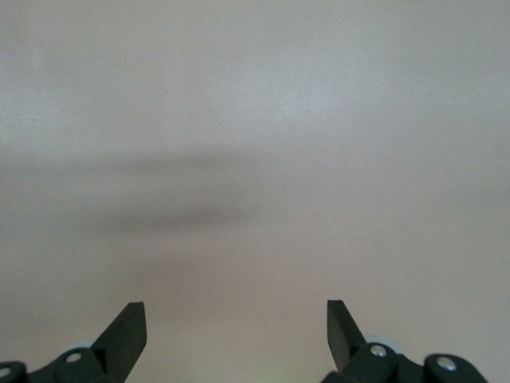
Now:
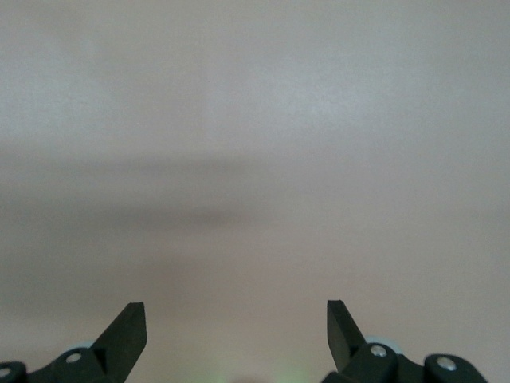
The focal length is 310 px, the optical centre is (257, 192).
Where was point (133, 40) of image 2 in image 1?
[83, 50]
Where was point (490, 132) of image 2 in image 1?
[455, 130]
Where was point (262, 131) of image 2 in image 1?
[227, 140]
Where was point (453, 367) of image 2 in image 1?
on the gripper
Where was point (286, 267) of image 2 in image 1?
[261, 278]
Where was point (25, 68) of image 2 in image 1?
out of view
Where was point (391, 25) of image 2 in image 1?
[352, 26]
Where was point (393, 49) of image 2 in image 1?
[355, 51]
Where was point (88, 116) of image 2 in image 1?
[40, 133]
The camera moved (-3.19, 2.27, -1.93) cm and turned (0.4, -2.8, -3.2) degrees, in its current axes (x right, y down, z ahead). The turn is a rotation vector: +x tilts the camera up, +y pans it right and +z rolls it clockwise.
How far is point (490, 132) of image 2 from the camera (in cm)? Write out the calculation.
In image 1: (455, 130)
Lens distortion: small
Without the rotation = (455, 130) rotated by (-0.4, 2.8, 3.2) degrees = (480, 142)
Parallax in x = 480 - 490 = -10 px
Pixels from centre = 480 - 257 = 223 px
Depth = (focal length * move right - pixels from centre * move ahead) / parallax = (310 * (-3.19) - 223 * (-1.93)) / (-10) = (-988.9 - (-430.39)) / (-10) = -558.51 / (-10) = 55.9 cm
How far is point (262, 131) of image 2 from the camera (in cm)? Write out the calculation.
In image 1: (227, 140)
Lens distortion: small
Without the rotation = (227, 140) rotated by (-0.4, 2.8, 3.2) degrees = (245, 141)
Parallax in x = 245 - 262 = -17 px
Pixels from centre = 245 - 257 = -12 px
Depth = (focal length * move right - pixels from centre * move ahead) / parallax = (310 * (-3.19) - (-12) * (-1.93)) / (-17) = (-988.9 - 23.16) / (-17) = -1012.06 / (-17) = 59.5 cm
